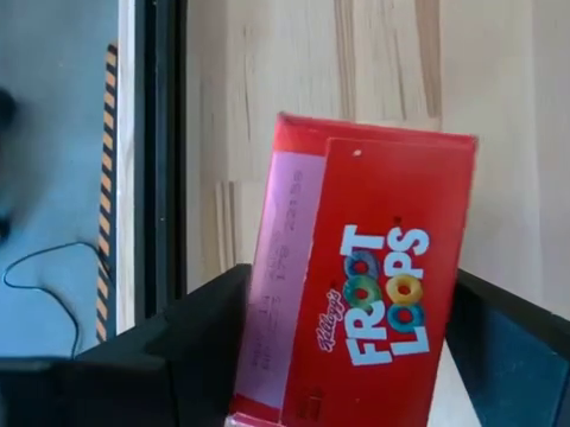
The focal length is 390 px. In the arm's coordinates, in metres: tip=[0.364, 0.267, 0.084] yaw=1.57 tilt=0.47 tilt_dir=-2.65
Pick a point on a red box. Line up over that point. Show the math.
Red box: at (368, 190)
Going straight down, the gripper lands at: (350, 283)
Offset right in the image ≈ 0.009 m
Offset up in the image ≈ 0.022 m
Image right, in the arm's axes = (cos(yaw), sin(yaw)) = (cos(1.57), sin(1.57)) = (0.001, 1.000)
Image up, in the arm's axes = (-sin(yaw), cos(yaw)) = (-1.000, 0.001)
Move = offset right × image right + offset up × image up = 0.009 × (0.001, 1.000) + 0.022 × (-1.000, 0.001) = (-0.022, 0.009) m
New position = tip + move = (0.364, 0.267) + (-0.022, 0.009) = (0.342, 0.276) m
Distance to move = √((-0.022)² + 0.009²) = 0.024 m
Lined up before moving (within 0.02 m)? 0.024 ≥ 0.02, so no
